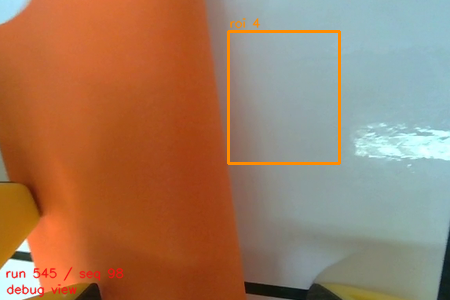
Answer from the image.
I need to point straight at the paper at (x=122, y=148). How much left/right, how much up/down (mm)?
left 24 mm, then up 42 mm
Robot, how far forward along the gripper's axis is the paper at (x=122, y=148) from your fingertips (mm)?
13 mm
